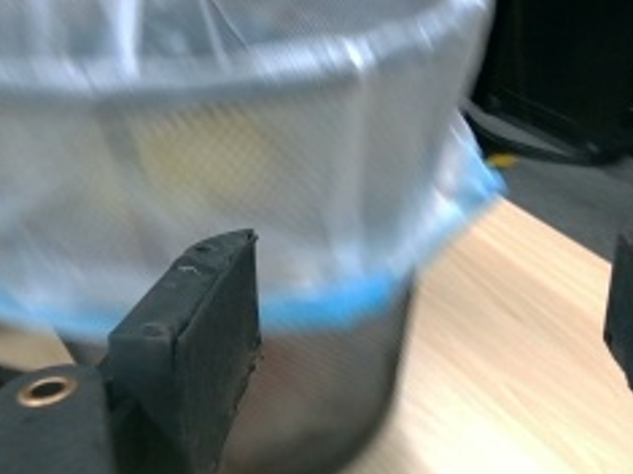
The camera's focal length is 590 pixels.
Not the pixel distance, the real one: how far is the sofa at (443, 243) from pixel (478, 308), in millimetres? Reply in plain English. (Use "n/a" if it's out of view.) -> n/a
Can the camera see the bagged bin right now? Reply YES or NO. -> YES
